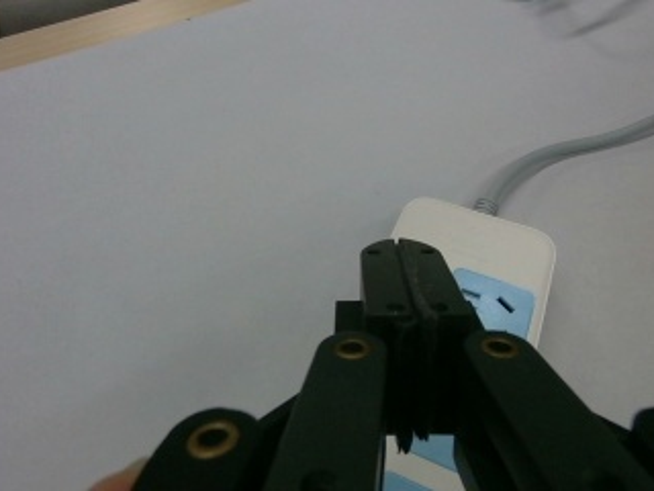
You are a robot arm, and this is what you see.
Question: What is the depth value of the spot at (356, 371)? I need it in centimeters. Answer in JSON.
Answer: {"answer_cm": 6.5}

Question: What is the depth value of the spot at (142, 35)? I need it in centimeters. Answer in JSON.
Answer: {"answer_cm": 35.6}

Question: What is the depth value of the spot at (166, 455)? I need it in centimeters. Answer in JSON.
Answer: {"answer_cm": 5.5}

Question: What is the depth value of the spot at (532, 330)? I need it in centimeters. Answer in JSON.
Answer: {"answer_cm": 16.6}

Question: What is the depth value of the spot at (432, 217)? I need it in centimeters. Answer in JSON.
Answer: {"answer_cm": 20.0}

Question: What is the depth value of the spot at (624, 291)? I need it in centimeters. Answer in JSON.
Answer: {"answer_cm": 20.4}

